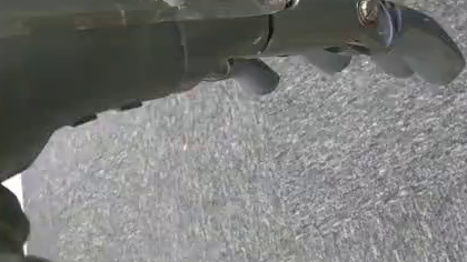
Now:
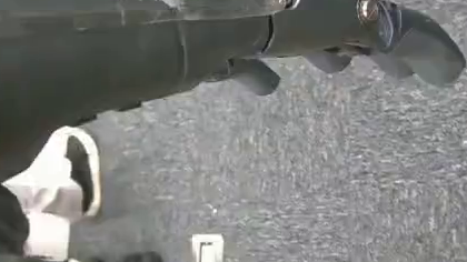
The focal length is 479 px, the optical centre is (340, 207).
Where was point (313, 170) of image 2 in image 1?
[259, 239]
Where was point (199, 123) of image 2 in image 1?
[146, 231]
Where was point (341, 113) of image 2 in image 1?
[271, 180]
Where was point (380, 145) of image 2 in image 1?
[312, 197]
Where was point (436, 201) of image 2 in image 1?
[372, 230]
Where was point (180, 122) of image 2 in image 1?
[128, 235]
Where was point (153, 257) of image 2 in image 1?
out of view
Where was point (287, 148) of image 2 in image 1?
[231, 227]
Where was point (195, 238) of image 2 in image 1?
out of view
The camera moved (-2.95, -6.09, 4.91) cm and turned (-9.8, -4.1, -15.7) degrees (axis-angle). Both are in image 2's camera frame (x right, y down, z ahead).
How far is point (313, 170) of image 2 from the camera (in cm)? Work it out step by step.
In image 1: (259, 239)
Lens distortion: small
Corrected for the turn = (259, 239) rotated by (9.8, 4.1, 15.7) degrees = (299, 139)
Shift in y = 139 - 170 = -31 px
Pixels from centre = 139 - 207 = -68 px
Depth = (focal length * move down - pixels from centre * move ahead) / shift = (479 * (-6.09) - (-68) * 4.91) / (-31) = (-2917.11 - (-333.88)) / (-31) = -2583.23 / (-31) = 83.3 cm
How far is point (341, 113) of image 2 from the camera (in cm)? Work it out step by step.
In image 1: (271, 180)
Lens distortion: small
Corrected for the turn = (271, 180) rotated by (9.8, 4.1, 15.7) degrees = (325, 84)
Shift in y = 84 - 113 = -29 px
Pixels from centre = 84 - 207 = -123 px
Depth = (focal length * move down - pixels from centre * move ahead) / shift = (479 * (-6.09) - (-123) * 4.91) / (-29) = (-2917.11 - (-603.93)) / (-29) = -2313.18 / (-29) = 79.8 cm
